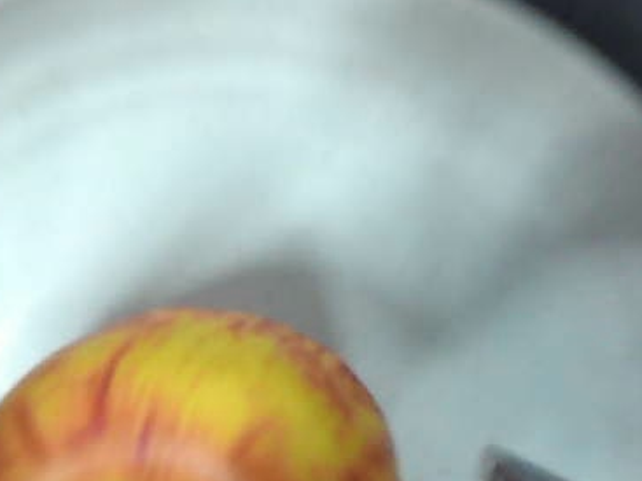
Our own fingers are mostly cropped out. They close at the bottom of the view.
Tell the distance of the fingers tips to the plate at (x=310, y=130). Approx. 6.5 cm.
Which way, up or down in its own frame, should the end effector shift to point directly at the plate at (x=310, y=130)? Up.
